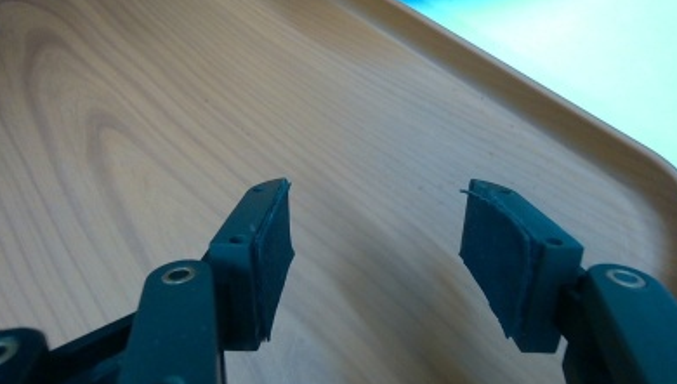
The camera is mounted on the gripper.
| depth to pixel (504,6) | 16.4cm |
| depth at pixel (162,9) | 19.5cm |
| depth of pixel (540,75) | 15.0cm |
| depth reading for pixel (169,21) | 19.1cm |
